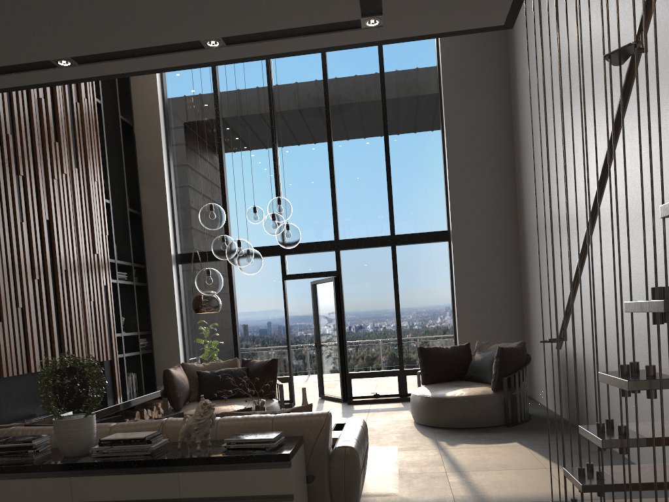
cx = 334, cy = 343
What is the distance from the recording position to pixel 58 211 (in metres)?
6.39

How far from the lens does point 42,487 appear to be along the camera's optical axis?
9.66 ft

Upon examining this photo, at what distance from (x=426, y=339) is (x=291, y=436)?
5.85 m

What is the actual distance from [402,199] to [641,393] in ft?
17.1

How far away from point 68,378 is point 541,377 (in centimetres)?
598

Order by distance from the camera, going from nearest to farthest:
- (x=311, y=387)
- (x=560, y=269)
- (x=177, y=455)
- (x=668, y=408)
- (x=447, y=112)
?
(x=177, y=455) → (x=668, y=408) → (x=560, y=269) → (x=447, y=112) → (x=311, y=387)

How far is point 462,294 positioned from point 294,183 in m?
3.10

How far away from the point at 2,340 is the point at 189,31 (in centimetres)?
395

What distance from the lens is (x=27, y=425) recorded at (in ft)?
11.7

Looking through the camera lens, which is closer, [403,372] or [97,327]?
[97,327]

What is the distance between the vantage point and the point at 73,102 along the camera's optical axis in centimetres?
684

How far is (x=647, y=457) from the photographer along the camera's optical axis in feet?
14.3

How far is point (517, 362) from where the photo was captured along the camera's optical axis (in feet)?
21.1

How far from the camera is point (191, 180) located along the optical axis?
29.7ft

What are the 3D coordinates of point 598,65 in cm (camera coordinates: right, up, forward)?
(222, 235, 482)

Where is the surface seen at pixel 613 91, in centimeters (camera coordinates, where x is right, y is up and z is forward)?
(221, 200, 453)

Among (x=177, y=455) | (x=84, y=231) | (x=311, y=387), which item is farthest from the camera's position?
(x=311, y=387)

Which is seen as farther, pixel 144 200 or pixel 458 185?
pixel 144 200

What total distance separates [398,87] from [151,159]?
12.9 feet

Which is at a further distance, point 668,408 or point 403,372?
point 403,372

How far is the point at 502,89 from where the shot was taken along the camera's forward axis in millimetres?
8197

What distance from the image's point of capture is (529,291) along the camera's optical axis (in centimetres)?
787

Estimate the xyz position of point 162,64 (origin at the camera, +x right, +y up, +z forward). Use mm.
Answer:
(-848, 1378, 2818)
